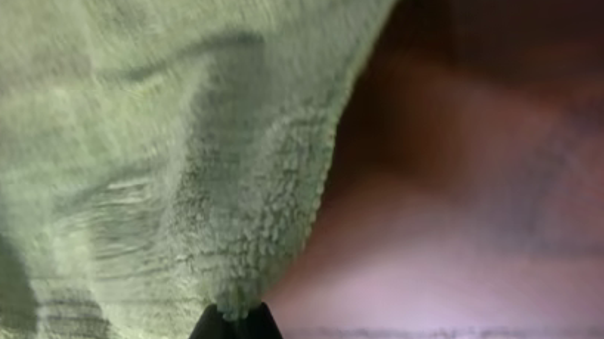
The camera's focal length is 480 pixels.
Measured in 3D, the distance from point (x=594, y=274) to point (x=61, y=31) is 235 mm.
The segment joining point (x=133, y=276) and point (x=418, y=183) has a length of 129 mm.
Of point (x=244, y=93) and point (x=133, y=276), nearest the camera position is point (x=244, y=93).
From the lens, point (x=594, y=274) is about 153 mm away.
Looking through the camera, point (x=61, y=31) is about 220 mm away.
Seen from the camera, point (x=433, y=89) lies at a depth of 162 mm.
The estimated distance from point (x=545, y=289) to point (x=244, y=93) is 116 mm.
